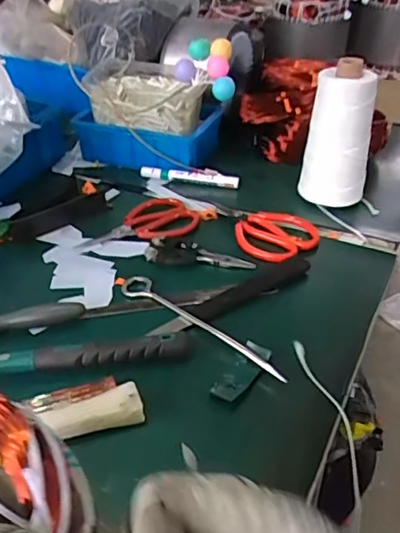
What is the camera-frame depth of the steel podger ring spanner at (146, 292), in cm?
53.5
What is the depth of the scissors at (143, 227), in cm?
66.6
